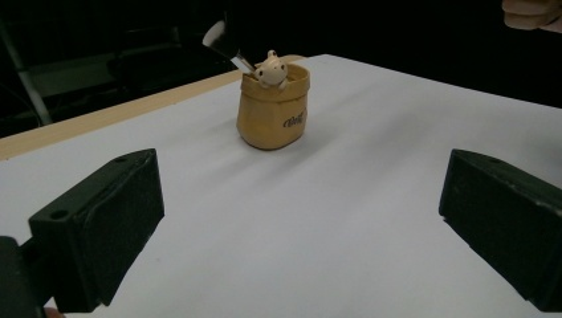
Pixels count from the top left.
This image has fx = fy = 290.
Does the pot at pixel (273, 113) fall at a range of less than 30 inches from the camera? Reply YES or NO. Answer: YES
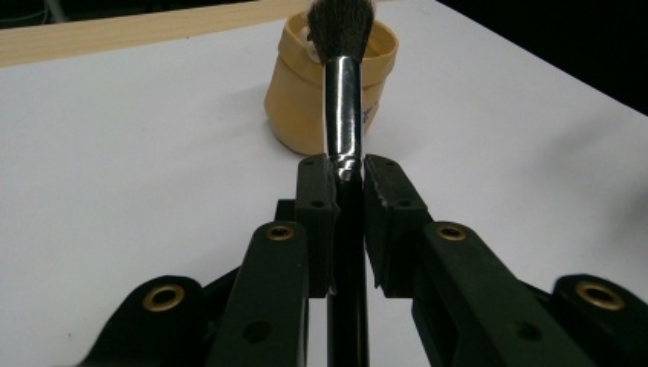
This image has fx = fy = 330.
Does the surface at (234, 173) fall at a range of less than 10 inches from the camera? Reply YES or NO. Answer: YES
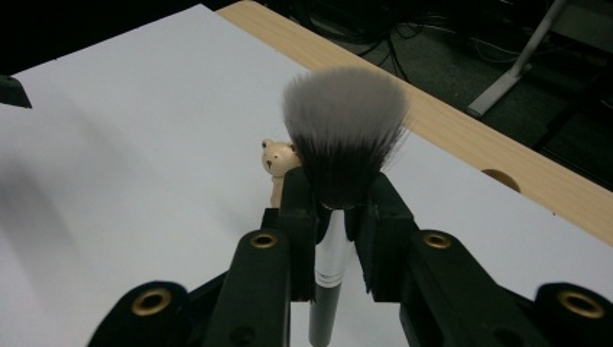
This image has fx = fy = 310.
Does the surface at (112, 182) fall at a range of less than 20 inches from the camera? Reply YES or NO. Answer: YES
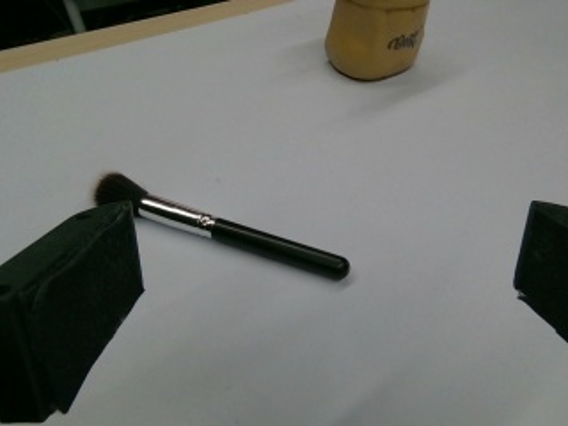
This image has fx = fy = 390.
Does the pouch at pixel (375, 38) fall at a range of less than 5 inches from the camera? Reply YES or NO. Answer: NO
